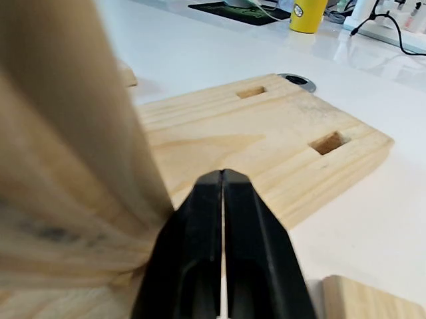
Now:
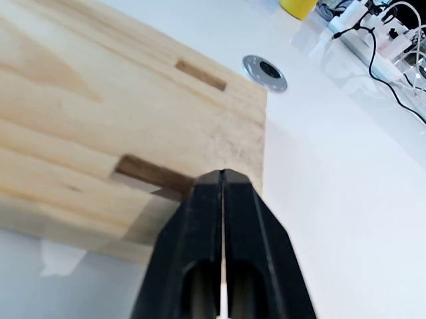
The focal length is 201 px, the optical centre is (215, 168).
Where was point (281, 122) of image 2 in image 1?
hidden
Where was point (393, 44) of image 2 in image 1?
[417, 15]
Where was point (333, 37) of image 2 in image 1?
[351, 34]
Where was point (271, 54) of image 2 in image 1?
[296, 69]
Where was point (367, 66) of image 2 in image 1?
[397, 46]
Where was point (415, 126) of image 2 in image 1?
out of view
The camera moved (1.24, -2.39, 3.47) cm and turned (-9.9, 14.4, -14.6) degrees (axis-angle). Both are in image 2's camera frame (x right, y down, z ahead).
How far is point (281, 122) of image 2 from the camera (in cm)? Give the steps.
Match in image 1: hidden, so can't triangulate
Estimated depth ≈ 20.0 cm
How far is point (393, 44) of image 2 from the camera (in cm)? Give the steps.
Match in image 1: (417, 15)
Lens distortion: too large to triangulate
Estimated depth ≈ 47.6 cm
